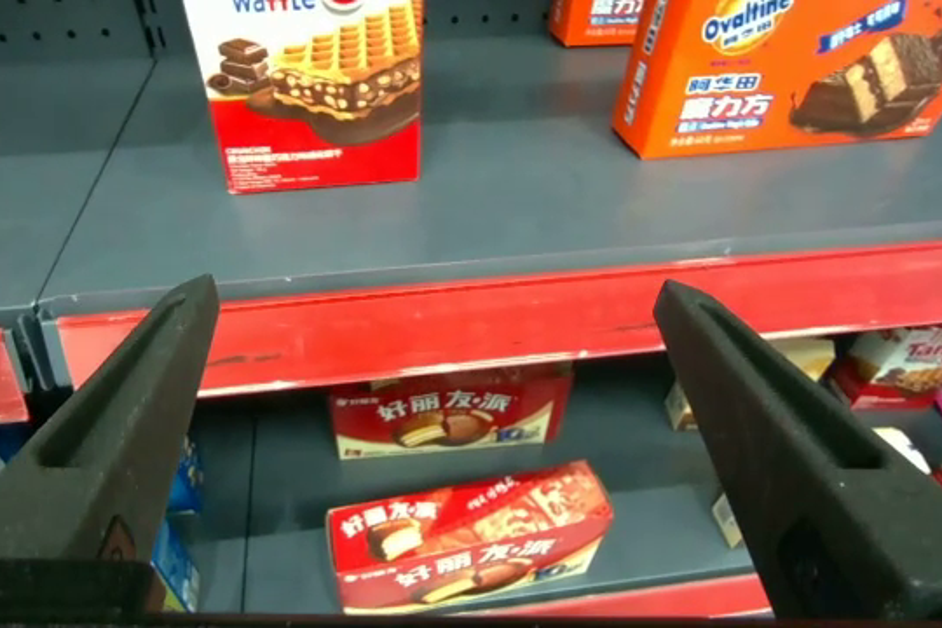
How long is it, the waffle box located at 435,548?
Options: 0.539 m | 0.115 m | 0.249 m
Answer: 0.249 m
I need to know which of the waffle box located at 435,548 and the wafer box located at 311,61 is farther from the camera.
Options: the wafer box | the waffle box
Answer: the waffle box
